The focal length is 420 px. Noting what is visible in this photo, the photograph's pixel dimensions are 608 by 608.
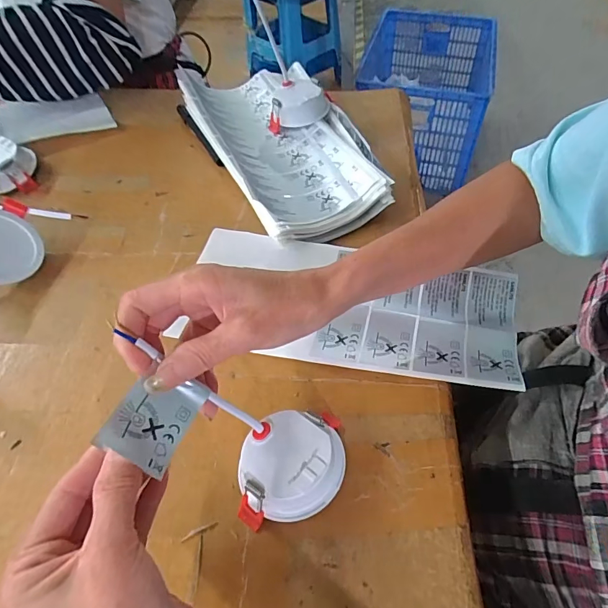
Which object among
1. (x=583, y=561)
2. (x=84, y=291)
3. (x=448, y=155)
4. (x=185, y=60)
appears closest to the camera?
(x=583, y=561)

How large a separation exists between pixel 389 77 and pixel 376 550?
228.7 cm

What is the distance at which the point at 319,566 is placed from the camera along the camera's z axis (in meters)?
0.25

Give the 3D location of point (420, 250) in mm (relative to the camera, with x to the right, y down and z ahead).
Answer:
(85, -38, 294)

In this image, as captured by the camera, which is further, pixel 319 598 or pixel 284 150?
pixel 284 150

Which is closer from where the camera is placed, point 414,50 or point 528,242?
point 528,242

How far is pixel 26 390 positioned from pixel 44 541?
0.18 meters

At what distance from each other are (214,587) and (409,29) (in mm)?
2262

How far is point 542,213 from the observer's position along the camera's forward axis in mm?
316

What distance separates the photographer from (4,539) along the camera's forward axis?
11.11 inches

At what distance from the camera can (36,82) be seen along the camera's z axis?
577 millimetres

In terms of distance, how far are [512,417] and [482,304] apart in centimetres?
10.5

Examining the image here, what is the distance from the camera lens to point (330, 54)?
2.37 meters

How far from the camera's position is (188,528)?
0.903ft

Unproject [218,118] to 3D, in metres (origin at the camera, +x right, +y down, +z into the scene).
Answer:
(-0.101, -0.224, 0.520)

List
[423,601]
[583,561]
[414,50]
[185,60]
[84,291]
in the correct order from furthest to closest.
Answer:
[414,50], [185,60], [84,291], [583,561], [423,601]

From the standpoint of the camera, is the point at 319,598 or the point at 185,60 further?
the point at 185,60

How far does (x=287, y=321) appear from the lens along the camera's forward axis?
250mm

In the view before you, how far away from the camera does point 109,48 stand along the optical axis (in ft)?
1.90

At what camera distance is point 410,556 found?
0.25 meters

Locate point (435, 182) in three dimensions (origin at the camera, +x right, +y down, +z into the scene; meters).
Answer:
(0.556, -0.506, 1.705)

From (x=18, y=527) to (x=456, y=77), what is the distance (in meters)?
2.31

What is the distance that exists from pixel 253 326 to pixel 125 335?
0.226ft
